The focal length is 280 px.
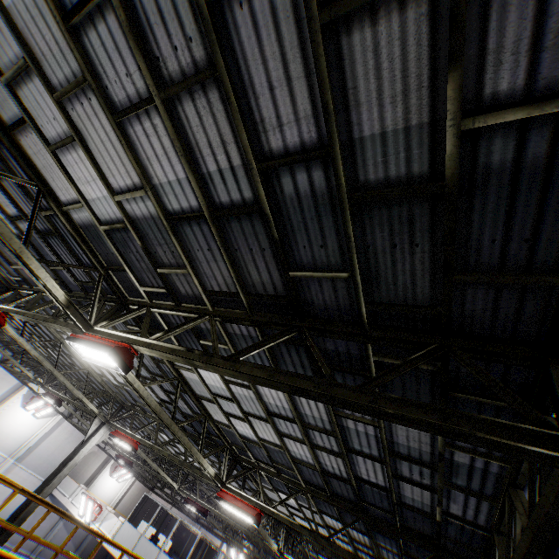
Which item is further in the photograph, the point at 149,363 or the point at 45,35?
the point at 149,363

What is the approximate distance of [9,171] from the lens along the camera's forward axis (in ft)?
18.3

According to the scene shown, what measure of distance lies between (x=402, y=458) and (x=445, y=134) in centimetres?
564

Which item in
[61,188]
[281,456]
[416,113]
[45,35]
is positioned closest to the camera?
[416,113]

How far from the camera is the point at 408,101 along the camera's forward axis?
2227 millimetres

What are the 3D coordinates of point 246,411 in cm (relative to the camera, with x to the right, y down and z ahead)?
(-90, 365, 770)

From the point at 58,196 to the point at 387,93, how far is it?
20.0ft

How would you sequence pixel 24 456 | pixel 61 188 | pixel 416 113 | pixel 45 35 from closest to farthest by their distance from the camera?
1. pixel 416 113
2. pixel 45 35
3. pixel 61 188
4. pixel 24 456

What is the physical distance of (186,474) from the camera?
1823 centimetres

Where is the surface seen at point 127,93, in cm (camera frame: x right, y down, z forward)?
(-182, -223, 335)

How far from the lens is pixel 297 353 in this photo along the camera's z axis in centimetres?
496

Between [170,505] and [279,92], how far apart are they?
4119cm

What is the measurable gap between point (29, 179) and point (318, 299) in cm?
619

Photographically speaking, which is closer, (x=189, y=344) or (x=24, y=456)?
(x=189, y=344)

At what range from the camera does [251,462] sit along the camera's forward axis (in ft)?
33.7

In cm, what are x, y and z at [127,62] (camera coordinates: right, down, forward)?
(-170, -242, 312)

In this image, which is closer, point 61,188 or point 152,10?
point 152,10

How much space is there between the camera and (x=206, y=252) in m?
4.45

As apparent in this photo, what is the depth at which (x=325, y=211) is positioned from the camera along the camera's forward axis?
10.2 ft

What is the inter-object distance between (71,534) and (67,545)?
99.7 ft

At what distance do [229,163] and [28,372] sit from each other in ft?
70.3

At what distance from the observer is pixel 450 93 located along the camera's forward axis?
2033 millimetres

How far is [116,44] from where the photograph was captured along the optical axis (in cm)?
304
